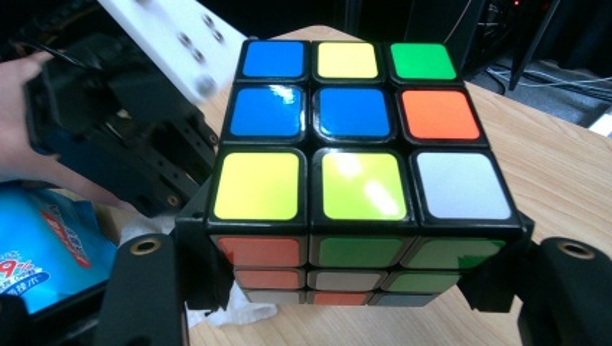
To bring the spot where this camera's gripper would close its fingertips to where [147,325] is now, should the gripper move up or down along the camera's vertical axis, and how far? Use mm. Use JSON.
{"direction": "down", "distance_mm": 16}

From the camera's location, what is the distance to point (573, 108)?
4.774 feet

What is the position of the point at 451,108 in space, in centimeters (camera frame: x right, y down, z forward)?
(3.4, -1.5, 7.3)

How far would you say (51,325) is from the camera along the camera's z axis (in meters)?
0.059

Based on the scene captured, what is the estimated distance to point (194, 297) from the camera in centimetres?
7.3

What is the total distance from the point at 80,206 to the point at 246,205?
0.213 meters

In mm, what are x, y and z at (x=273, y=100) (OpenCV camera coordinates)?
(-7, -17, 73)

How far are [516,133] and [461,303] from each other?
8.18 inches

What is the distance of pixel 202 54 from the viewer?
0.117 m

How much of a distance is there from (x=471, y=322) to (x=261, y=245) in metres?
0.175

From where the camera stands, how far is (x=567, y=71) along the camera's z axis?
172.4 cm

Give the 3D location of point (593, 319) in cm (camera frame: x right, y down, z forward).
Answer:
(4.4, 2.2, 4.8)

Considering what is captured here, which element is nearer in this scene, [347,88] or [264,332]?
[347,88]

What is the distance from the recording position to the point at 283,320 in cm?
18.4

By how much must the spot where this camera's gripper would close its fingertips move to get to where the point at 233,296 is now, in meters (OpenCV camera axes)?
(-0.054, 0.070, 0.082)

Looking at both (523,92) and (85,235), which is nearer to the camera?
(85,235)

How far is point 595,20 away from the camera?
165.8 cm

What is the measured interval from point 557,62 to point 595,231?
2147 mm

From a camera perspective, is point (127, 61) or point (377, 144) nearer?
point (377, 144)

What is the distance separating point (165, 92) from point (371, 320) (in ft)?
0.533

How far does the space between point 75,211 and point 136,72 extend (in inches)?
5.47

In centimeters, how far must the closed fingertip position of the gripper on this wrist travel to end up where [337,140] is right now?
4.6

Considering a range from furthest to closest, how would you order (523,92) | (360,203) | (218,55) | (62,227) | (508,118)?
(523,92)
(508,118)
(62,227)
(218,55)
(360,203)

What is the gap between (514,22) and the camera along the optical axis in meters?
1.557

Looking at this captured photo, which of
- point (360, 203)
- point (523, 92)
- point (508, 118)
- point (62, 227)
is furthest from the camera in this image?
point (523, 92)

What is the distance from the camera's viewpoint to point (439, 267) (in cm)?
7.2

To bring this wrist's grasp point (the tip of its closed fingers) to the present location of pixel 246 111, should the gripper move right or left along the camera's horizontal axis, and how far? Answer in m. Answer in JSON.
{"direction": "left", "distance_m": 0.022}
